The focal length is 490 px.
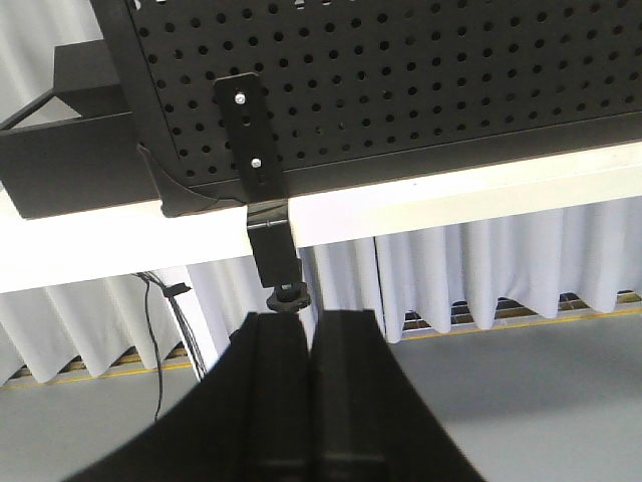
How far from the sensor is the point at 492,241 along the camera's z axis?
1223 millimetres

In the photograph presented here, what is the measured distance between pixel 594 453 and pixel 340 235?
0.995 metres

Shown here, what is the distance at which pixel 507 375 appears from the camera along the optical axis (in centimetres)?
123.0

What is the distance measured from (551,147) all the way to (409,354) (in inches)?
42.37

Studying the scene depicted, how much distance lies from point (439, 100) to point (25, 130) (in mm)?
300

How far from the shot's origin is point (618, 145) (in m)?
0.354

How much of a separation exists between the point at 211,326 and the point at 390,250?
583 mm

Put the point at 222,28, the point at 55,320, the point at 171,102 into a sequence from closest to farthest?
1. the point at 222,28
2. the point at 171,102
3. the point at 55,320

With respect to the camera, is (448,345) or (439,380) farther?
(448,345)

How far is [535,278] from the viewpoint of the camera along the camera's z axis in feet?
4.213

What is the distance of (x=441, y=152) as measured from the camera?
0.351 meters

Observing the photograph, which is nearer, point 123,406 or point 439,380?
point 439,380

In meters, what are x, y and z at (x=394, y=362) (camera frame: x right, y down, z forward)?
(0.016, 0.026, 0.091)

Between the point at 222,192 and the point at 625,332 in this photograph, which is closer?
the point at 222,192

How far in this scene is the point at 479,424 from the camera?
1.129 metres

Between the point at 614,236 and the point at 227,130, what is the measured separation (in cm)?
119.2

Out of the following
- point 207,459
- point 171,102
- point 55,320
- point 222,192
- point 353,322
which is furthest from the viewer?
point 55,320

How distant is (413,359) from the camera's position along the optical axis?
1.318 m

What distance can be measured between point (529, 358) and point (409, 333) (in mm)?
304

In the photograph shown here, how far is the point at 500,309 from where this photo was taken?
54.30 inches

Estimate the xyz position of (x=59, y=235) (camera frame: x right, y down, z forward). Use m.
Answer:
(-0.193, 0.012, 0.385)

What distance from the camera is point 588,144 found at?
0.351 metres

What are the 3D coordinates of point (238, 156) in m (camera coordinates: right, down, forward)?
(-0.049, -0.044, 0.345)
